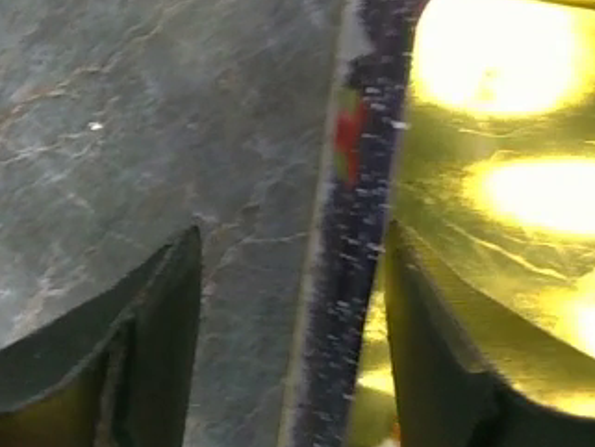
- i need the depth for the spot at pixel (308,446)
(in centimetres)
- The spot at pixel (308,446) sits about 15.7 centimetres away.
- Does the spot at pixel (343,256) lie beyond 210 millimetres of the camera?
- No
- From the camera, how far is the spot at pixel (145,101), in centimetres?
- About 16.8 centimetres from the camera.
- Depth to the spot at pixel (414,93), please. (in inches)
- It's about 6.8 inches away.
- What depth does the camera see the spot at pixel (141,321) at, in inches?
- It's about 3.8 inches away.
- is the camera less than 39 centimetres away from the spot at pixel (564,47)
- Yes
